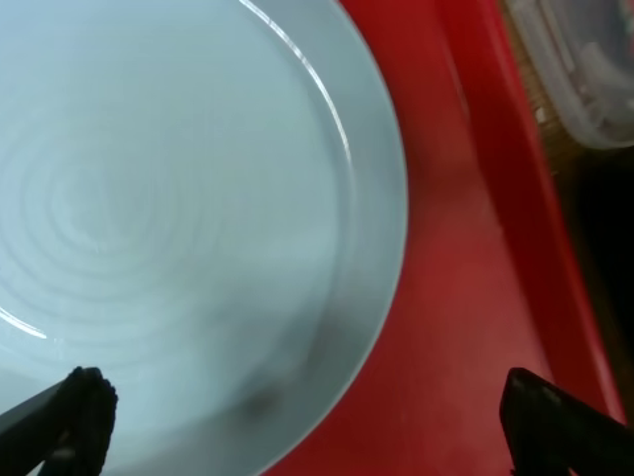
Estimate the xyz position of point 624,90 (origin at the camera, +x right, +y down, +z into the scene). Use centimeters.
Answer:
(12.2, -5.9, 17.1)

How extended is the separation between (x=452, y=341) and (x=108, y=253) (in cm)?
12.5

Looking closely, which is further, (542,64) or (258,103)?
(542,64)

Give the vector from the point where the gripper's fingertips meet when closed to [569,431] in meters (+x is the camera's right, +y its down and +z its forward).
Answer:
(0.045, -0.002, -0.024)

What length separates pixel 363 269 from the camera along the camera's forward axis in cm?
13.8

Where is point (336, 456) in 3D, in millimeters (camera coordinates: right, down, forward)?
(7, 78, 152)

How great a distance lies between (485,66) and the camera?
15.7 cm

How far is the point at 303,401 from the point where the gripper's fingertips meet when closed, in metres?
0.047

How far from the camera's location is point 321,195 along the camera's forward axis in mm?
143

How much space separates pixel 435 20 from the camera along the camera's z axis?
0.533ft

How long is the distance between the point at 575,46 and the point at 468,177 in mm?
67

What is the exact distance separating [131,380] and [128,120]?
0.263 feet

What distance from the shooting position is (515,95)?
15.4 centimetres

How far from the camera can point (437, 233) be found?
0.531 ft

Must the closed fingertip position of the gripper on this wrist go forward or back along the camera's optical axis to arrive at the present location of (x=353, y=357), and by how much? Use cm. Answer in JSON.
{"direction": "forward", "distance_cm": 4.3}

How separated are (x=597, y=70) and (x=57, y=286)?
21.0cm

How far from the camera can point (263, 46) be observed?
13.8 centimetres

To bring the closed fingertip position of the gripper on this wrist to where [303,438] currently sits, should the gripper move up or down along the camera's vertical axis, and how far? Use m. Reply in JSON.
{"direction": "down", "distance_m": 0.030}

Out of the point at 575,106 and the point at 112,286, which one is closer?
the point at 112,286

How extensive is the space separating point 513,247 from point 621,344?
6.7cm

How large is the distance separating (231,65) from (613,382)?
0.594ft

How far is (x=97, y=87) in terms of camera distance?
12.9 centimetres

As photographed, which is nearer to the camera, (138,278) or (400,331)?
(138,278)

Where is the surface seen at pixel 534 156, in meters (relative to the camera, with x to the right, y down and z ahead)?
(0.078, -0.029, 0.155)

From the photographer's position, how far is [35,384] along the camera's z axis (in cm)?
12.4
